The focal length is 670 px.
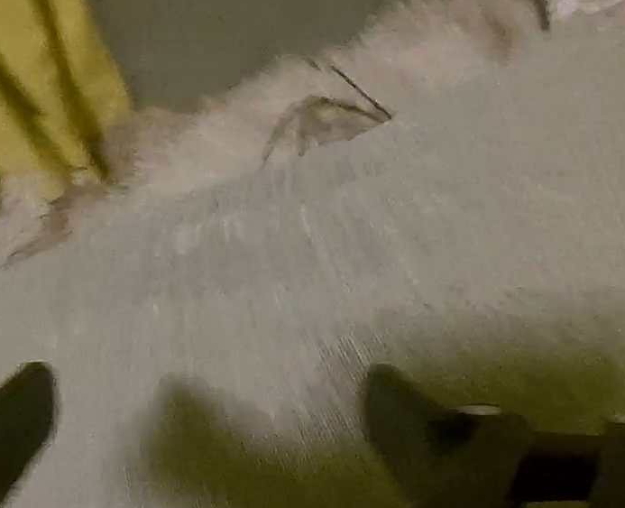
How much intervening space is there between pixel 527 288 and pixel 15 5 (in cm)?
69.9

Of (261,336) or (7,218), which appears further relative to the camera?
(7,218)

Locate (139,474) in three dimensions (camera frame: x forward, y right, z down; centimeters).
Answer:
(19.4, -5.2, 6.9)

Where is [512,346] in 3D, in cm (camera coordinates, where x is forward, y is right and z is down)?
(19.8, 6.2, 2.8)

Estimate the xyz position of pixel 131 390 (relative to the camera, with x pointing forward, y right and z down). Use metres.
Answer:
(0.219, -0.061, 0.047)

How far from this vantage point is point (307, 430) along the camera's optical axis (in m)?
0.195

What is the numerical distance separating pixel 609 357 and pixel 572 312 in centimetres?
2.0

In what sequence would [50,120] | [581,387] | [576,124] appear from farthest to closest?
[50,120] > [576,124] > [581,387]

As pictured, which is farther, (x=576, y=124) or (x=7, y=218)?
(x=7, y=218)

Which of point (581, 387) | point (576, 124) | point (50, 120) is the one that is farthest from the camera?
point (50, 120)

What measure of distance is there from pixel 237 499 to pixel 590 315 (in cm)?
12.0

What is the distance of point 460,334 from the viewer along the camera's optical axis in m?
0.205

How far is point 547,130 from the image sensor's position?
0.267 meters

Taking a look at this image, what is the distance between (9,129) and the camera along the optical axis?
0.812m

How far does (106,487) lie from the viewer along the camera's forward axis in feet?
0.628

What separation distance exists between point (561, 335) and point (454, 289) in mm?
40

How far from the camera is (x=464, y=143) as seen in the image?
0.278m

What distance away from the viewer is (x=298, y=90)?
0.945 m

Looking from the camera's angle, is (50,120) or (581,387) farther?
(50,120)

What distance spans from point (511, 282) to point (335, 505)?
91 millimetres

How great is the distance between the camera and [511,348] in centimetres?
19.7

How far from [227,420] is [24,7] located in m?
0.673

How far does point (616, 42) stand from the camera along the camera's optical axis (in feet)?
1.002
